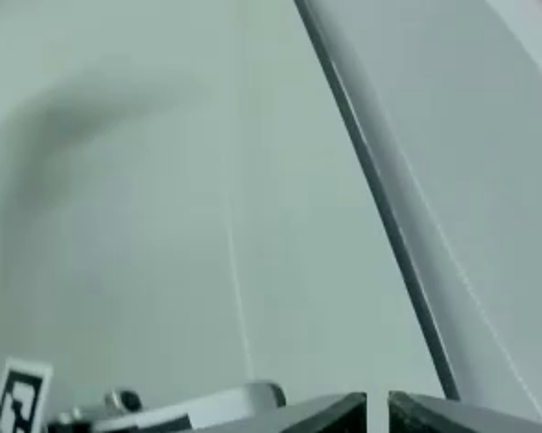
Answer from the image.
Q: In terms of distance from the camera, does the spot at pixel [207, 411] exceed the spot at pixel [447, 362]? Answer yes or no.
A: No
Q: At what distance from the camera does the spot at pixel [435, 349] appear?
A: Roughly 25.9cm
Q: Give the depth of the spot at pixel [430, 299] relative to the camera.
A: Roughly 27.9cm
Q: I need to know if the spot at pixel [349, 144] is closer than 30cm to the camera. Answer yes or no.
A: No
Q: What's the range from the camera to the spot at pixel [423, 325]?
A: Roughly 27.2cm
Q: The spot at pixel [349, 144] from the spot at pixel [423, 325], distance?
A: Roughly 25.9cm
